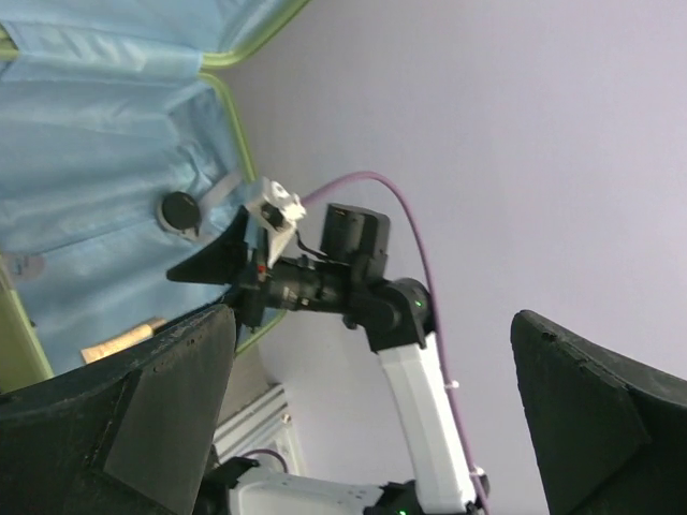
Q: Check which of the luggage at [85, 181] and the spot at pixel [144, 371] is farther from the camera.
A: The luggage at [85, 181].
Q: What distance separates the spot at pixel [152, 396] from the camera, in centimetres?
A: 9.7 centimetres.
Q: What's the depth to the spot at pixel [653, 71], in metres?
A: 0.584 metres.
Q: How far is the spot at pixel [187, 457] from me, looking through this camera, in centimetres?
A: 11.4 centimetres.
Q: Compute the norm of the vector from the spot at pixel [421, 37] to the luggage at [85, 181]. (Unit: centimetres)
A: 52.5 centimetres.
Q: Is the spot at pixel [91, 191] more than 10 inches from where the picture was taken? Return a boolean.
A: True
